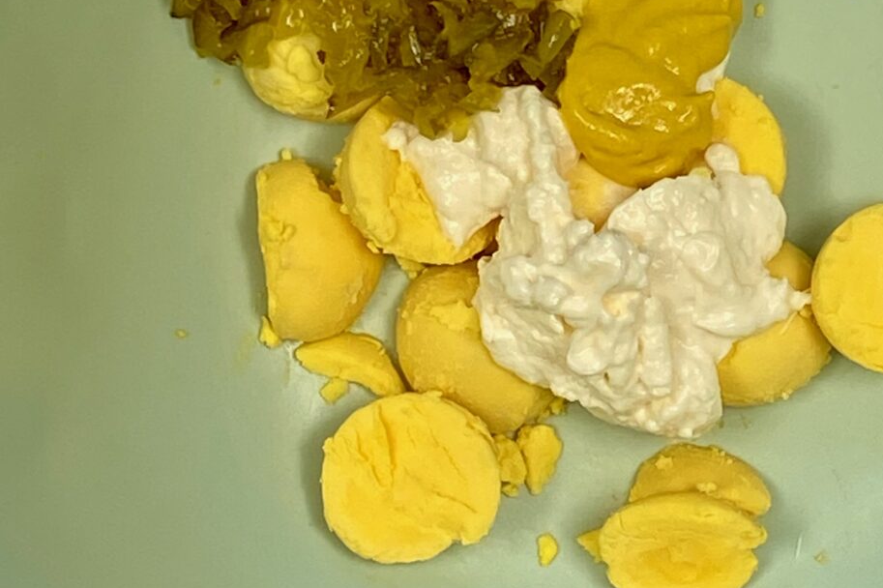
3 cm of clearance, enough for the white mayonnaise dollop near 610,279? No
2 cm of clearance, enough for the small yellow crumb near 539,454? Yes
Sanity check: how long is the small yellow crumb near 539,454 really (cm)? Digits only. 1.3
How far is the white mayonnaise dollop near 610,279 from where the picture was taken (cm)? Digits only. 37.9
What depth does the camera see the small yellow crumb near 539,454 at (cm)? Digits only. 40.9
